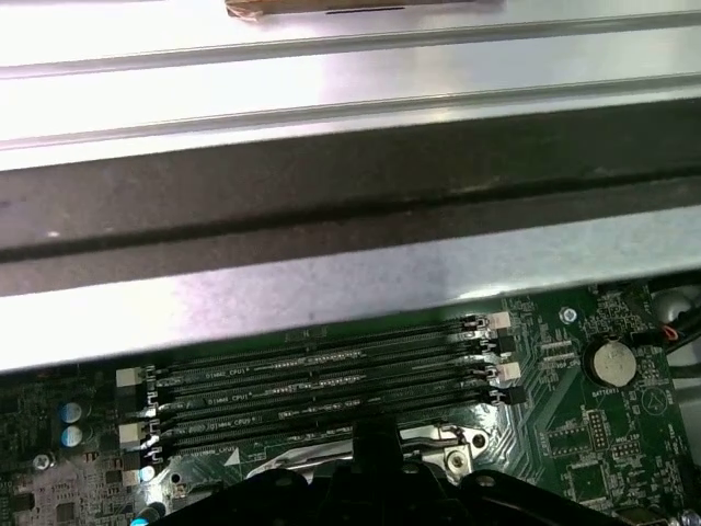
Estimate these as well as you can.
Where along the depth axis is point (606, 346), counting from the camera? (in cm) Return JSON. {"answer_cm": 19.4}
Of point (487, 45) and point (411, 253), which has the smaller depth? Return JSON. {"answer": "point (411, 253)"}
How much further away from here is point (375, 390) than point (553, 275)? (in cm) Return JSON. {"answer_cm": 14.3}
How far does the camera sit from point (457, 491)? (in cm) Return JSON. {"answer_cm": 8.5}
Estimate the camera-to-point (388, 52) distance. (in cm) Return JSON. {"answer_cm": 23.5}
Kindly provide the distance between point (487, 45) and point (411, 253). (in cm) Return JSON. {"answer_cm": 24.4}
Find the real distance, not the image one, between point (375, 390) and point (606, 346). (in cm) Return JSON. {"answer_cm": 10.6}
